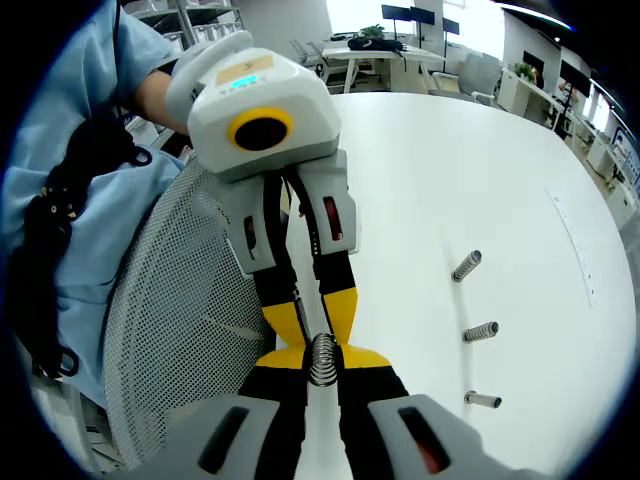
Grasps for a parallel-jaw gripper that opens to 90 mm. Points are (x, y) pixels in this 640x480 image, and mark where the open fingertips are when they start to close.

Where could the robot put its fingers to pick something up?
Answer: [[455, 255], [476, 278]]

